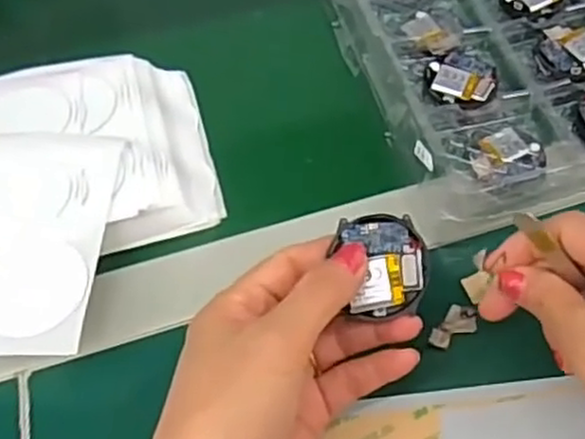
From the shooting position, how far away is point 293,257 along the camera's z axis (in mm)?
309

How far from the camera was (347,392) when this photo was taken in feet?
1.008

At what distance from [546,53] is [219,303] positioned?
0.246 meters

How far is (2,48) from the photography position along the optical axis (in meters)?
0.571

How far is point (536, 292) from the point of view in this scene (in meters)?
0.275

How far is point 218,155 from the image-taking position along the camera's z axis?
33.00 inches

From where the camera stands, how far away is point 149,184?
1.246 ft

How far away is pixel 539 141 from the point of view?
1.233 feet

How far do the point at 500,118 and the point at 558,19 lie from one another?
0.095 metres

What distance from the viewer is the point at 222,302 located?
0.295m

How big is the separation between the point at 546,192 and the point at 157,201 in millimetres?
196

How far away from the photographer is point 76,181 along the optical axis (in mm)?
379

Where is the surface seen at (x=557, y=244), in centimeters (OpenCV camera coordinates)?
(10.5, 1.0, 26.9)

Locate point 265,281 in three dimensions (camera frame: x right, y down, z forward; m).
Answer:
(-0.008, 0.025, 0.304)

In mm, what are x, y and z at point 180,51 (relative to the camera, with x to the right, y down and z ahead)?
(-106, -175, 792)
